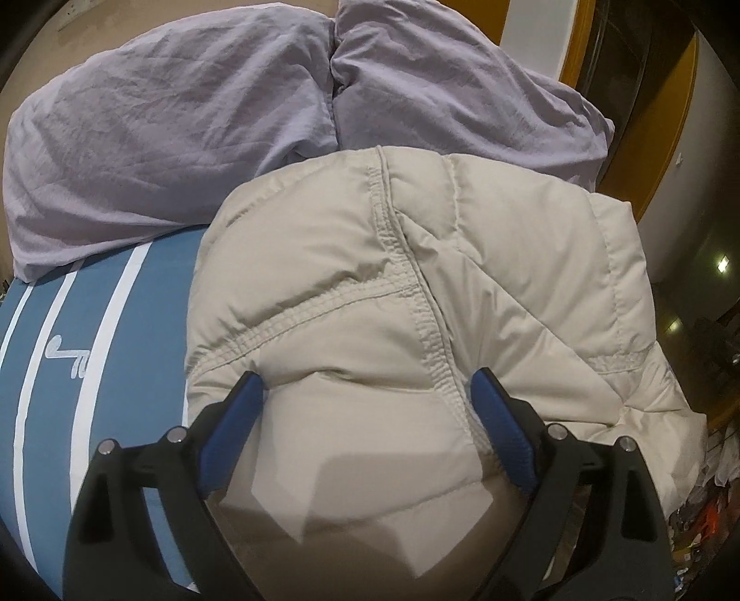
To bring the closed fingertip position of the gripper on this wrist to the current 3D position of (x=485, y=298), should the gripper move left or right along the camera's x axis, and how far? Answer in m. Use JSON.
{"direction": "right", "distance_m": 0.051}

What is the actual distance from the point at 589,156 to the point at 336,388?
2.110 ft

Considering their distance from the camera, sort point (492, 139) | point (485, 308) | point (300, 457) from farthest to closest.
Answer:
1. point (492, 139)
2. point (485, 308)
3. point (300, 457)

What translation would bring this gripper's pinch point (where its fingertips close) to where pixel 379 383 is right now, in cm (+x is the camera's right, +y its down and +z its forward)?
(0.4, -0.4, -2.5)

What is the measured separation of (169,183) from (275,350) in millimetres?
304

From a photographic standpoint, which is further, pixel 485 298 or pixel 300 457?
pixel 485 298

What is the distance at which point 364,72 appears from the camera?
10.35 inches

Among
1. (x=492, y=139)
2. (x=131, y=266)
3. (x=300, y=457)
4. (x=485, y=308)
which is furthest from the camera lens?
(x=492, y=139)

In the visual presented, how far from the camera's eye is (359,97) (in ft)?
0.928

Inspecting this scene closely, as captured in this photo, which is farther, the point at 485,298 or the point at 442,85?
the point at 442,85

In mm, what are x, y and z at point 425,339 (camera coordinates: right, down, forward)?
(22, 14, 107)

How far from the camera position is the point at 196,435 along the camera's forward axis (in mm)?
67

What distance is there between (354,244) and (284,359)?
55mm

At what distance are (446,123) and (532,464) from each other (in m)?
0.362

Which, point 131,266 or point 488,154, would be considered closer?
point 131,266

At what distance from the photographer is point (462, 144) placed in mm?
313

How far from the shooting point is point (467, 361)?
4.53 inches

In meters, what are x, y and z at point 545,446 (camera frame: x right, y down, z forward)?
(0.051, 0.042, 0.063)

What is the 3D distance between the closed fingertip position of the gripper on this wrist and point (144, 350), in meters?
0.223

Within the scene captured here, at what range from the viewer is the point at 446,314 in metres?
0.114

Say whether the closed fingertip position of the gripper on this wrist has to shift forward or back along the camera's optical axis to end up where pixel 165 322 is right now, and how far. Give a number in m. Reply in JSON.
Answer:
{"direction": "forward", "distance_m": 0.096}

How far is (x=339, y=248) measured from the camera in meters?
0.116

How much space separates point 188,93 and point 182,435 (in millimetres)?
356

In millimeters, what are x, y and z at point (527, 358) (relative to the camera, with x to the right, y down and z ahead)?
(71, 26, 112)

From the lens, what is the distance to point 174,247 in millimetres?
296

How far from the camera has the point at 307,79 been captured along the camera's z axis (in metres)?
0.276
